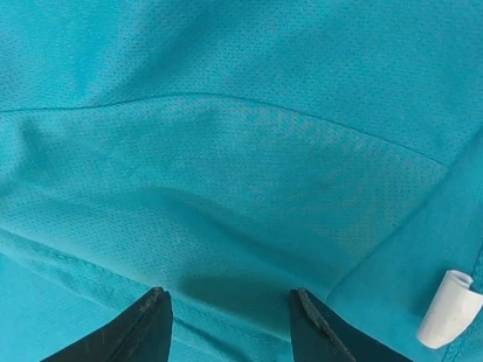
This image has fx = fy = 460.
Give the 3D distance separating the teal fabric seen at (229, 131) and the small white tag seen at (455, 306). I need it in inches. A rough figure will do. Say it as you would aloud. Answer: Four inches
Longest side of the small white tag — how long? I need it in inches. A rough figure will do. Say it as you would aloud. Answer: One inch
Where along the depth axis is the small white tag, counting from the camera? I need it in inches. A rough figure will do. Say it as you would aloud. Answer: Six inches
